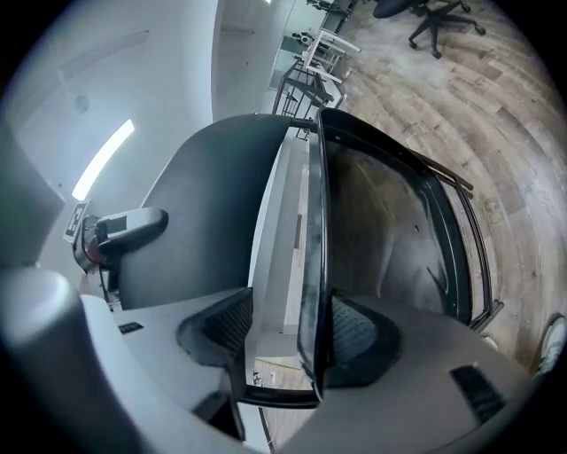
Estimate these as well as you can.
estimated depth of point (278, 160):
27.1 cm
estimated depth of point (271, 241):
22.4 cm
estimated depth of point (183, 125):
219.1 cm
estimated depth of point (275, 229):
23.4 cm
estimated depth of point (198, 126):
230.8 cm
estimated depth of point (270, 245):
22.1 cm
